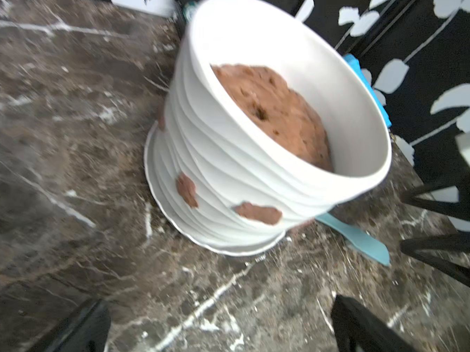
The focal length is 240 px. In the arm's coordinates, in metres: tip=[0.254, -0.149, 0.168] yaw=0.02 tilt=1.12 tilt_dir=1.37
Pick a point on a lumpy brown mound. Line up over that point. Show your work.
Lumpy brown mound: pixel (273, 105)
Spot straight below the gripper: (148, 330)
Offset right in the image ≈ 0.080 m
Offset up in the image ≈ 0.192 m
Image right, in the arm's axes = (cos(yaw), sin(yaw)) = (cos(0.02), sin(0.02)) = (1.000, 0.020)
Image up, in the arm's axes = (-sin(yaw), cos(yaw)) = (-0.020, 1.000)
Move = offset right × image right + offset up × image up = 0.080 × (1.000, 0.020) + 0.192 × (-0.020, 1.000) = (0.076, 0.194) m
New position = tip + move = (0.254, -0.149) + (0.076, 0.194) = (0.330, 0.045) m
Length of the move = √(0.076² + 0.194²) = 0.208 m
Lined up before moving (within 0.02 m)? 0.208 ≥ 0.02, so no
